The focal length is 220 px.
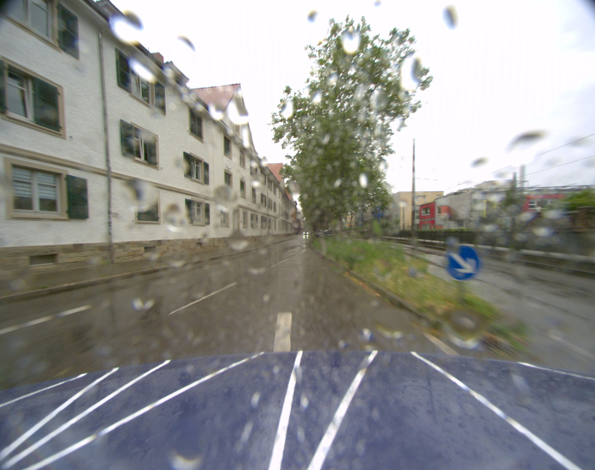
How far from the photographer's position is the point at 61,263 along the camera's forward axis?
7876mm

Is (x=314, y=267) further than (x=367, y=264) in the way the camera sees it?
Yes

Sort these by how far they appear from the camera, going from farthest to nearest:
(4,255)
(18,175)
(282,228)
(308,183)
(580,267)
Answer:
(282,228) → (308,183) → (18,175) → (4,255) → (580,267)

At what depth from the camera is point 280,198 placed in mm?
42000

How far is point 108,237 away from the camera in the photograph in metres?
9.35

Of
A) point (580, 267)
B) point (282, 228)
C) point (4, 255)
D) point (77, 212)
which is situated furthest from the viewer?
point (282, 228)

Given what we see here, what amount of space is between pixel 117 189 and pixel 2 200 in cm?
348

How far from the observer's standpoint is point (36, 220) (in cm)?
730

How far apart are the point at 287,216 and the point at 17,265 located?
166ft

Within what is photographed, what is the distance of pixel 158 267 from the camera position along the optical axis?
919 cm

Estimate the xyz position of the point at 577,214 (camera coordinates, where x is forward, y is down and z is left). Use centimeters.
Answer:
(1549, -144, -2002)

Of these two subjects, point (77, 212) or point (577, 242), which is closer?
point (577, 242)

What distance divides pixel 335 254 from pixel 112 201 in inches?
392

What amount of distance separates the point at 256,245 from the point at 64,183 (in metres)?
14.5

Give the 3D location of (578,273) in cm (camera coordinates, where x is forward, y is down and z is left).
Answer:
(551, 100, -719)

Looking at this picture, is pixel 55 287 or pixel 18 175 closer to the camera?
pixel 55 287

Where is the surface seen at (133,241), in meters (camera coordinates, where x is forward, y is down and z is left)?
(10.60, 0.32, 7.74)

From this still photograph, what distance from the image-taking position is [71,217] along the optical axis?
8.13m

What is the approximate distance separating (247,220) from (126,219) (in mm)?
13362

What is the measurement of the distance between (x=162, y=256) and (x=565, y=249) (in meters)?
17.5

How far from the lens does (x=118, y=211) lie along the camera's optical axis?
9.92 metres

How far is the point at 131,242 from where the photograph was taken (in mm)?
10451

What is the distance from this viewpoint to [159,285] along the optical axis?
11.9m
